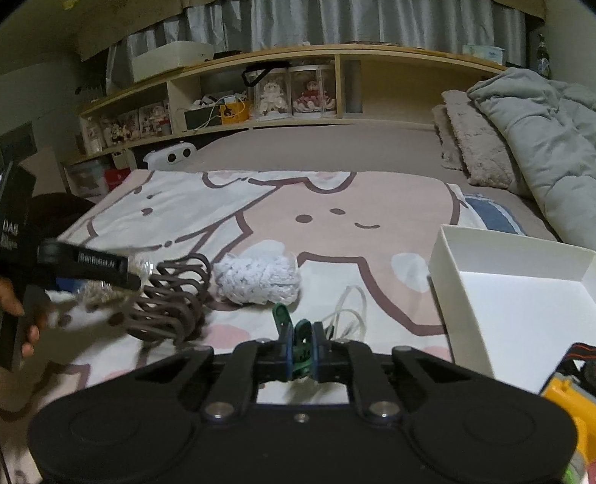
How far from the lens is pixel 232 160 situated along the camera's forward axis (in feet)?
2.236

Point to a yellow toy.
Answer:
[570, 405]

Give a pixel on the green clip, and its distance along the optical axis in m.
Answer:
(303, 329), 0.127 m

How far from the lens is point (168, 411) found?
0.049m

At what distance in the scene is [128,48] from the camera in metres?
1.112

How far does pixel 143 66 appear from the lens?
874 millimetres

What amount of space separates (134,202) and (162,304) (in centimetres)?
36.1

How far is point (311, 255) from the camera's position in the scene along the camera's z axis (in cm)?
31.5

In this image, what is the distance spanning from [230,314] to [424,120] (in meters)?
1.042

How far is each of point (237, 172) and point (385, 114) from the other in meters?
0.845

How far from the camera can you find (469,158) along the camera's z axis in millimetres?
546

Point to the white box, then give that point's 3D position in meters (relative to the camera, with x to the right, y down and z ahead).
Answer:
(525, 299), at (0.238, 0.056, 0.221)

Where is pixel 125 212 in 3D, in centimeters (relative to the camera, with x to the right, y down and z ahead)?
(-31.2, -5.8, 44.2)

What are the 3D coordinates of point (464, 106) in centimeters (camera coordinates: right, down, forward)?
(45.5, -38.4, 61.5)

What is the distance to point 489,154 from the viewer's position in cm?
51.8

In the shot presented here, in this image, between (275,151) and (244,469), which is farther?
(275,151)

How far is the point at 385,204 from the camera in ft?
1.321

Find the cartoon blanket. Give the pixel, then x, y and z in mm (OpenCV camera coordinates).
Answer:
(335, 209), at (54, -48, 406)

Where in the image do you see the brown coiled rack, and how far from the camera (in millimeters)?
(173,299), 211 millimeters

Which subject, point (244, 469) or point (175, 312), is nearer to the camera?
point (244, 469)

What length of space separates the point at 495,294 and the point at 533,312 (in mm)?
51
